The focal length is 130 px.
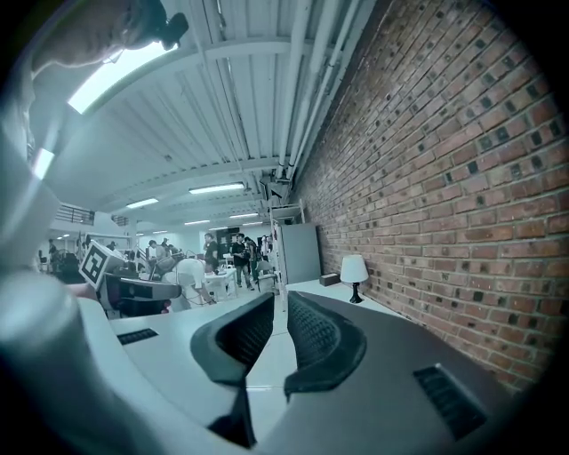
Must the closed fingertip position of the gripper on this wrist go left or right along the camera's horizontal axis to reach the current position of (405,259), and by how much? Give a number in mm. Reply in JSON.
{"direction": "right", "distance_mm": 687}

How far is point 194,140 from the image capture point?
1.65 meters

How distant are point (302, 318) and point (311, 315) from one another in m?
0.01

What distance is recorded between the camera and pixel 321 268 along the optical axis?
195.7 cm

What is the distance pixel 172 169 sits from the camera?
212.6 cm

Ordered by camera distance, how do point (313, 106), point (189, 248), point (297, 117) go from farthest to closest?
point (189, 248) > point (297, 117) > point (313, 106)

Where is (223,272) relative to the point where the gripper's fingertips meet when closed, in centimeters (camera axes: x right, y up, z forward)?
(-112.7, -86.2, 226.4)

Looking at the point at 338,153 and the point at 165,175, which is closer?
the point at 338,153

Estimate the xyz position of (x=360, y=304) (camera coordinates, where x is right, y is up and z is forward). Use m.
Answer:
(0.581, -0.596, 0.835)

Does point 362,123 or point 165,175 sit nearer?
point 362,123

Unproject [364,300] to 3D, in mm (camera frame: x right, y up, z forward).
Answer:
(631, -592, 867)

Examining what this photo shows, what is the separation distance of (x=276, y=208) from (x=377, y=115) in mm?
2017

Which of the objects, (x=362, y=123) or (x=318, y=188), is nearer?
(x=362, y=123)

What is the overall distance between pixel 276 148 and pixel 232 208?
99.89 inches

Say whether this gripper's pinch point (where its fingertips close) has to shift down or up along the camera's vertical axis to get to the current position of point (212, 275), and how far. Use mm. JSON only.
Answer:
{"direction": "down", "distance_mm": 849}

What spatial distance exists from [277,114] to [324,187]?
1.18m

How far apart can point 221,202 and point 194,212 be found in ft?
3.56

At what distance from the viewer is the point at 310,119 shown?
3.917ft

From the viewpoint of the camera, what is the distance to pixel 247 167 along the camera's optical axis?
94.31 inches

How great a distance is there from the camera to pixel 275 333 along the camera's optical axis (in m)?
1.57

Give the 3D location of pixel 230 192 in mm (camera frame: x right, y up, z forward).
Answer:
(-1505, 937, 3676)

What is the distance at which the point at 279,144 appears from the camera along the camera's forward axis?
2132mm

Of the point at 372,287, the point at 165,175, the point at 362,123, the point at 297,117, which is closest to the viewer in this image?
the point at 362,123

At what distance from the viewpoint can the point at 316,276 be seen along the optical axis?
1790 millimetres

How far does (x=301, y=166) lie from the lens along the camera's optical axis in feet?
7.86

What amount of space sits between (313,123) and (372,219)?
1300 mm

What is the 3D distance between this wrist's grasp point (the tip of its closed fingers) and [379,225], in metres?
0.94
